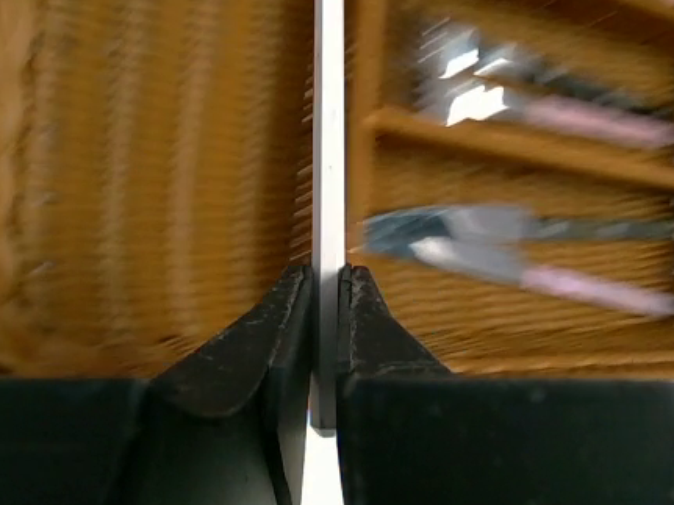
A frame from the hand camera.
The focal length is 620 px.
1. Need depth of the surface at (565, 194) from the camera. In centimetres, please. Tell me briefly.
Depth: 33 cm.
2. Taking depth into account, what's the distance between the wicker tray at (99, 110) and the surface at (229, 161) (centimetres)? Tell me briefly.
Looks like 5 cm.
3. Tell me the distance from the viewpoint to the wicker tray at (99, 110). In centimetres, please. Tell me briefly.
I'd estimate 23 cm.
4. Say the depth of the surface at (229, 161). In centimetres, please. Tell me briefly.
Looks like 25 cm.
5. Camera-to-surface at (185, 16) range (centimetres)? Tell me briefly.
24 cm.
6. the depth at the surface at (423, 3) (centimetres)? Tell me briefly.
Approximately 29 cm.
